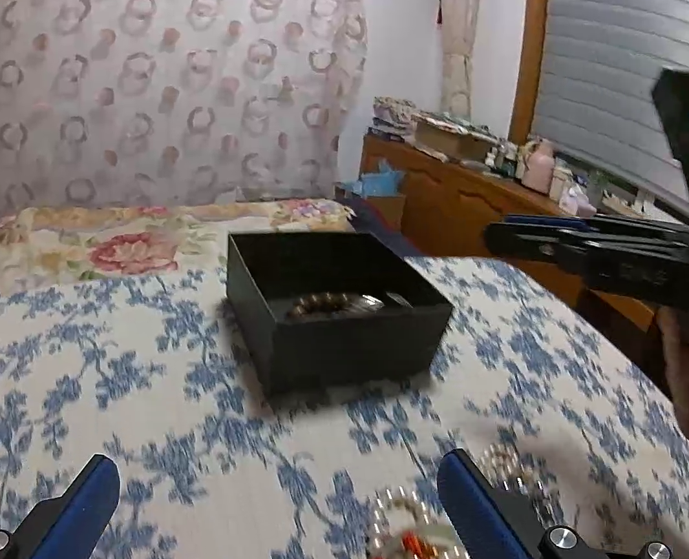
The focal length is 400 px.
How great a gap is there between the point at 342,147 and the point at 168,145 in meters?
1.005

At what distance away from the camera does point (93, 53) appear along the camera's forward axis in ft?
4.575

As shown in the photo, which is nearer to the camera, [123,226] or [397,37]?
[123,226]

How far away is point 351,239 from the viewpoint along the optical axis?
350mm

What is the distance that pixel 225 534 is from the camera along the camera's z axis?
0.146 m

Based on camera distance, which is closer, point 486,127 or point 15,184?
point 15,184

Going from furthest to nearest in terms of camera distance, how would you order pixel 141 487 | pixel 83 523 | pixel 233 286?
pixel 233 286 > pixel 141 487 > pixel 83 523

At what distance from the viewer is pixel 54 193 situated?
157.9 cm

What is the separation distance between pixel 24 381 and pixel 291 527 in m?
0.197

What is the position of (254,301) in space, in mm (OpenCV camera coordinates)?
(-55, 13, 237)

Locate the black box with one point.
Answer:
(337, 310)

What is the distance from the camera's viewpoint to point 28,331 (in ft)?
0.768

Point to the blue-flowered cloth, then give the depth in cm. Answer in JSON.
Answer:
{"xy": [125, 357], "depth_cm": 23.5}

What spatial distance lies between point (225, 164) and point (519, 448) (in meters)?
2.059

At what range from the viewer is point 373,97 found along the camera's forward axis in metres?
2.251

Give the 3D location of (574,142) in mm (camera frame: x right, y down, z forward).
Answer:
(1146, -706, 1643)

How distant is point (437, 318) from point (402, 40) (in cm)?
243.0

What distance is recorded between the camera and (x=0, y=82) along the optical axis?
118.0 centimetres

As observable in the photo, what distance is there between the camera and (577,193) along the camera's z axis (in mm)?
1353
